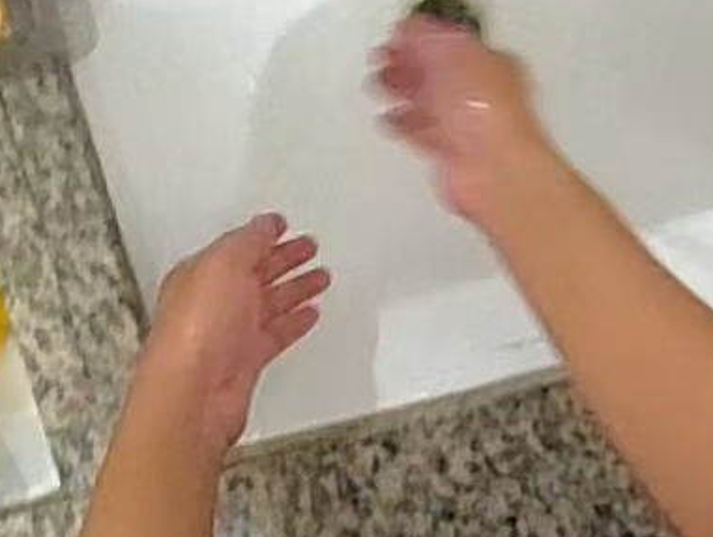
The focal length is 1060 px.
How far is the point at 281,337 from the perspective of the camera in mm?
617

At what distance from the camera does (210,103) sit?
2.330ft

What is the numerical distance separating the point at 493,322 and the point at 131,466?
258mm

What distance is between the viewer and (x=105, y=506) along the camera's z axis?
46.8 centimetres

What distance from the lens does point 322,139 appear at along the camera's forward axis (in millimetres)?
743

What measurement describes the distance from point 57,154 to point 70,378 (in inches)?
5.08

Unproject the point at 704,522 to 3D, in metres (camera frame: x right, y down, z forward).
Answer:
(0.141, 0.102, 0.442)

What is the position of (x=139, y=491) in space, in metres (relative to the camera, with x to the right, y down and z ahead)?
(-0.093, 0.094, 0.465)

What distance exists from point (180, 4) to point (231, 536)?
331 mm

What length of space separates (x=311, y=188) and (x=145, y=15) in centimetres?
16.6

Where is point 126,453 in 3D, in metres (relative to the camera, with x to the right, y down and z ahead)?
(-0.101, 0.080, 0.477)

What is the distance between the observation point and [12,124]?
606 millimetres

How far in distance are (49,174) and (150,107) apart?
0.106 metres

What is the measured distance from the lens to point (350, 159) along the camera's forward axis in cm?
74.9

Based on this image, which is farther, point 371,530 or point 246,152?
point 246,152

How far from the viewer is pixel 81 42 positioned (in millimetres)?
598

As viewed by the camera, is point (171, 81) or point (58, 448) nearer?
point (58, 448)

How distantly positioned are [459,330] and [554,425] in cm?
9.4

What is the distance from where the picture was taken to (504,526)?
59.3cm

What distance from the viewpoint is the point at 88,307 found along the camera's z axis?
2.010ft
